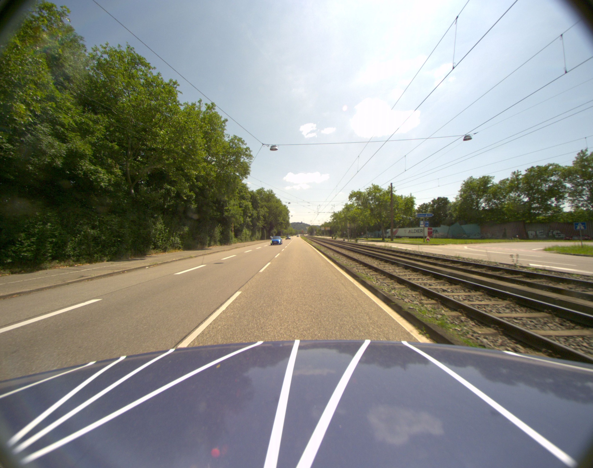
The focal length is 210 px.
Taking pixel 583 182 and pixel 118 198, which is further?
pixel 583 182

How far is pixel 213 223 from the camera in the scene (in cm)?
2985

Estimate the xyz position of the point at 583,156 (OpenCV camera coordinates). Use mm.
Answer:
(57511, -16080, 41879)

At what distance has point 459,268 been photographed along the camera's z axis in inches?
367

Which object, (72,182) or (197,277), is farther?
(72,182)

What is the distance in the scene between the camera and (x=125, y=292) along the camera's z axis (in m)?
6.75

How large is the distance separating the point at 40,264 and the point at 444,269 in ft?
60.5

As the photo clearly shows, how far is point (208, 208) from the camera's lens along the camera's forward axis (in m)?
26.1

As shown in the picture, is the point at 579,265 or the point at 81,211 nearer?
the point at 579,265

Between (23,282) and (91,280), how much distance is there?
87.7 inches

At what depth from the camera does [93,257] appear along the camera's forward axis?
12462 millimetres

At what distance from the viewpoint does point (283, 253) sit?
18.9 m

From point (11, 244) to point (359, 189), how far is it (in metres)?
50.3

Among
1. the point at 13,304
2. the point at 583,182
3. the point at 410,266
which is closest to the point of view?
the point at 13,304

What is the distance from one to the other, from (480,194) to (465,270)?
69.8 m

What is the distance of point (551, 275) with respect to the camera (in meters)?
7.17

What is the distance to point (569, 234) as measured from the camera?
4457 cm

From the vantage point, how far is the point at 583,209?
44514 millimetres

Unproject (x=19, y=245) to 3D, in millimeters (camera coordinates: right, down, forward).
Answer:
(-12486, 403, 9342)

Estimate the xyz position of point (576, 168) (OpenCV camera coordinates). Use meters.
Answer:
(56.84, -13.85, 42.40)

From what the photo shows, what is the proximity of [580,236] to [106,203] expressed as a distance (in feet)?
236

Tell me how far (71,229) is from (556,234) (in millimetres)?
78031

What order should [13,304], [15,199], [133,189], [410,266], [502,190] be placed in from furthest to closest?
[502,190]
[133,189]
[15,199]
[410,266]
[13,304]
